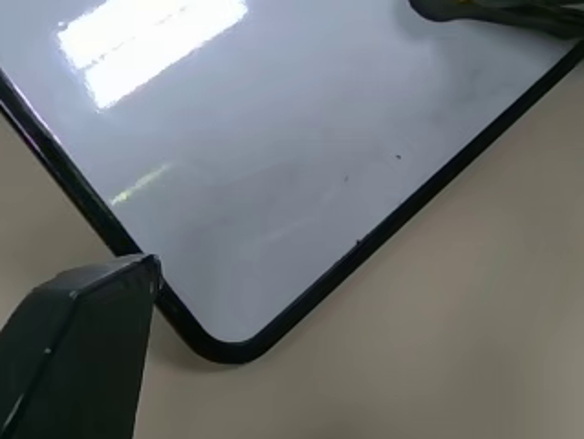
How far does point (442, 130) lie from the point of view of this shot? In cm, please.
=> Looks like 17.0 centimeters.
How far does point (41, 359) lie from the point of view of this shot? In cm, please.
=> Looks like 6.8 centimeters.
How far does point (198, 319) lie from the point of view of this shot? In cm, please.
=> Looks like 13.9 centimeters.
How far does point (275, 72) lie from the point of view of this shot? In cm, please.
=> Looks like 15.4 centimeters.
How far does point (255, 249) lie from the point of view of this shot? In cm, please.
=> Looks like 14.6 centimeters.
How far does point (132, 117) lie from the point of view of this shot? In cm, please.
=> Looks like 13.8 centimeters.
